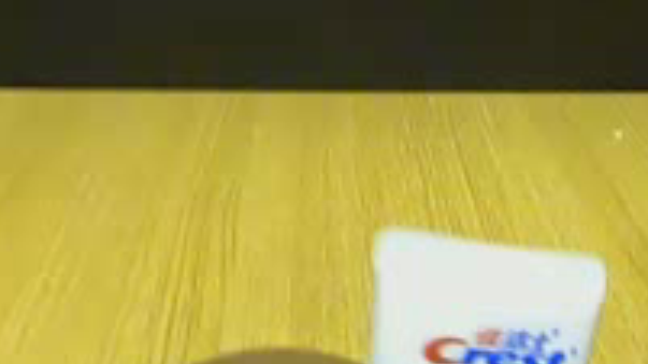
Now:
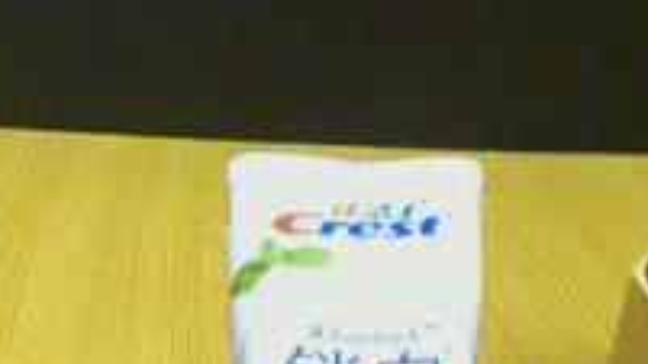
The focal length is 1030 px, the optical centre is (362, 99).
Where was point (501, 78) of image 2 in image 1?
[631, 28]
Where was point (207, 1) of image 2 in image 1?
out of view
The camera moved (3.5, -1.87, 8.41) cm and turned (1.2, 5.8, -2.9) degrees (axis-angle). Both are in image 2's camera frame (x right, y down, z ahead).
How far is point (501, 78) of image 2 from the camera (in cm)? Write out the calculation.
Same point in image 1: (631, 28)
Lens distortion: too large to triangulate
Depth ≈ 65.1 cm
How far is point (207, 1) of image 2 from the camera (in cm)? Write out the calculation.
Same point in image 1: out of view, so can't triangulate
Depth ≈ 60.9 cm
